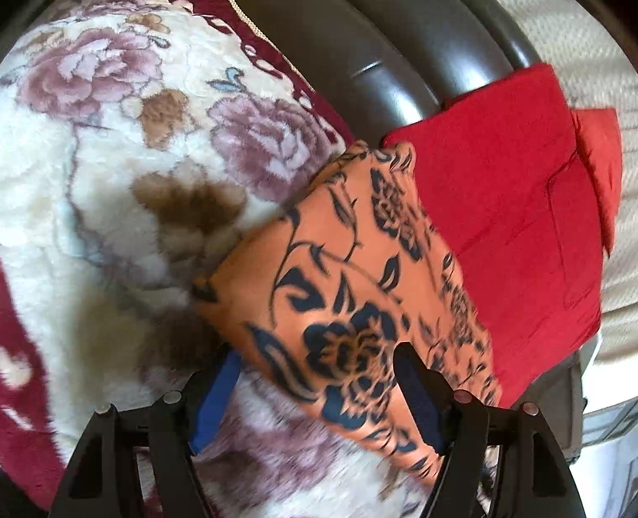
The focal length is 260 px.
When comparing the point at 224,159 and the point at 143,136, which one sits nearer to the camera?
the point at 143,136

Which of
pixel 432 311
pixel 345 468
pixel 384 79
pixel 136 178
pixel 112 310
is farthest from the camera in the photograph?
pixel 384 79

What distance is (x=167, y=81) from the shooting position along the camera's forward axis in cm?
13.9

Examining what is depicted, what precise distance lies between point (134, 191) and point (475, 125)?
45.3cm

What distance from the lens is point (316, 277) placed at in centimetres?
12.3

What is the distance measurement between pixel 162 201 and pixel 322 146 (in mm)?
177

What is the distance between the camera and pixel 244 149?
0.169 metres

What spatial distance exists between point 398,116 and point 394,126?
1.7cm

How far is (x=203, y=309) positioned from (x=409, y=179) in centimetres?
23.4

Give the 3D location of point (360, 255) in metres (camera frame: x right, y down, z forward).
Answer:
(0.025, -0.002, 0.152)

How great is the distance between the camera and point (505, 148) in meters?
0.334

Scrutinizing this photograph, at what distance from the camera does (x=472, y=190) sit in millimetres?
363

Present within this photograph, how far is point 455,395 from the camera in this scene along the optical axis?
0.072 m

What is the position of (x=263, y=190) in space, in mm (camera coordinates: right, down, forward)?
(-38, -47, 169)

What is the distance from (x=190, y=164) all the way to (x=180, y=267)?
0.220ft

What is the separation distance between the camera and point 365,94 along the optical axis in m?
0.312

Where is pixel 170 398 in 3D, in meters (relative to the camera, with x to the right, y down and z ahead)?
(-0.049, 0.045, 0.064)

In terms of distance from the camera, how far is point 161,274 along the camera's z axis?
4.14 inches

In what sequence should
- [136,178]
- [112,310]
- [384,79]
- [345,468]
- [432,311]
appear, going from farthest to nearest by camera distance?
[384,79], [432,311], [345,468], [136,178], [112,310]

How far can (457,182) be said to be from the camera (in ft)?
1.167

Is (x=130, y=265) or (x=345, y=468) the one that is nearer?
(x=130, y=265)

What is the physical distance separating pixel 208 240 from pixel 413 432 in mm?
184

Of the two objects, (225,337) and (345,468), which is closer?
(225,337)
